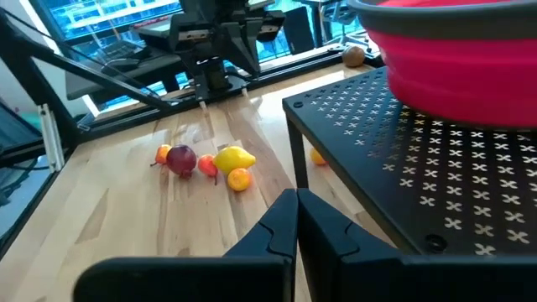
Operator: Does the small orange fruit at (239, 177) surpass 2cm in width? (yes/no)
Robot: Yes
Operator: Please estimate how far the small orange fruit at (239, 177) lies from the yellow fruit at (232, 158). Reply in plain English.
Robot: 3.5cm
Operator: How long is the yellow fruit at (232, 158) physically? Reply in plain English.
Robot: It comes to about 5.4cm.
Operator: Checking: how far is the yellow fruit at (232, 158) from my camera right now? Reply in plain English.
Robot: The yellow fruit at (232, 158) sits about 39.7cm away.
